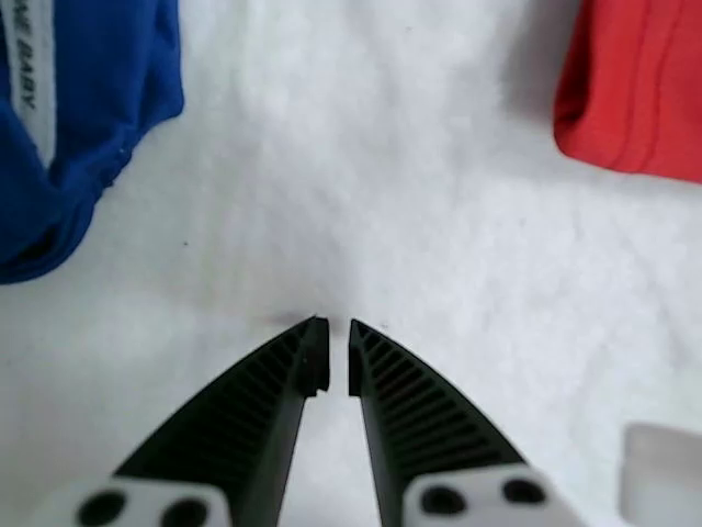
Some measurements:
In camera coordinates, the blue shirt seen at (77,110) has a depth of 99 mm.
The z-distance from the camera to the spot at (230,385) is 97 mm.
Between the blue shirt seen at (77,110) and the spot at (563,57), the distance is 101 mm.
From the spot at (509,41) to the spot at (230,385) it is 92 mm.
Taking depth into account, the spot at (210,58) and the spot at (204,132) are 16 mm apart.
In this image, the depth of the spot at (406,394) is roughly 97 mm.
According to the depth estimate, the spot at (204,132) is 114 mm from the camera.
